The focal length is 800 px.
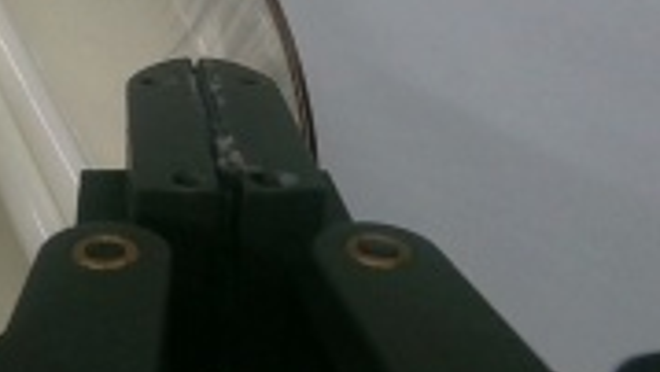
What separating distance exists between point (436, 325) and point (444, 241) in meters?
0.070

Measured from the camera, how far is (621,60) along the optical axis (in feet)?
0.491

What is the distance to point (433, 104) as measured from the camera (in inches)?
5.81

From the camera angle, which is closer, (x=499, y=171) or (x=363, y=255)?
(x=363, y=255)

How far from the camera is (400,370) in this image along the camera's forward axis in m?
0.065

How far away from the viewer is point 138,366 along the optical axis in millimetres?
61

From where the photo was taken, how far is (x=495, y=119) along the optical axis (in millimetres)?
147

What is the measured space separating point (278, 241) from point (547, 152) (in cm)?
7.3

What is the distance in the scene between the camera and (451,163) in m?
0.144

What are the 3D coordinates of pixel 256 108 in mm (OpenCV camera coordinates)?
(-9, -10, 100)

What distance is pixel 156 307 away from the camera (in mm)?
68

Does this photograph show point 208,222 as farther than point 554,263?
No

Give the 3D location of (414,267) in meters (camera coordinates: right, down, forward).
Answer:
(0.007, 0.007, 0.078)

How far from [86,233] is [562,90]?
0.098 meters

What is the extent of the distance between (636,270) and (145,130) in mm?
84

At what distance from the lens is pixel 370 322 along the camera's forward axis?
0.231ft

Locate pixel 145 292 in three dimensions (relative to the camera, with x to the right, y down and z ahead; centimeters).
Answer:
(-1.6, 0.9, 6.9)

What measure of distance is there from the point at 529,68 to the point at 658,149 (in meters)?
0.024

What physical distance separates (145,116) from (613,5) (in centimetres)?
9.5

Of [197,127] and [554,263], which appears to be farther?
[554,263]

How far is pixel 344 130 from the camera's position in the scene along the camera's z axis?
5.77 inches
